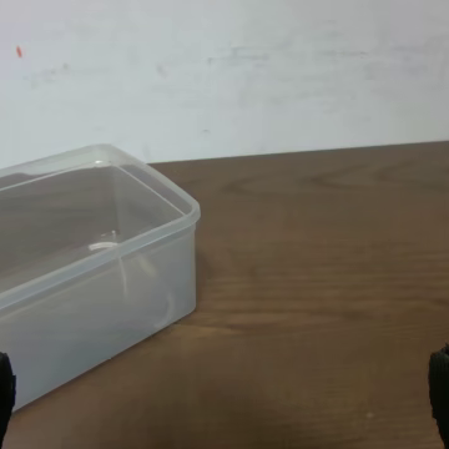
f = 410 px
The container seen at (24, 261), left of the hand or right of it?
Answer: Left, judging by the image.
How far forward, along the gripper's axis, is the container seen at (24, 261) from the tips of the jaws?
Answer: The container seen at (24, 261): 26.7 cm.
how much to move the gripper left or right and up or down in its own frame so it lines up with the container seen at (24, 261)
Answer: Shift 20.4 cm to the left and 13.3 cm down.
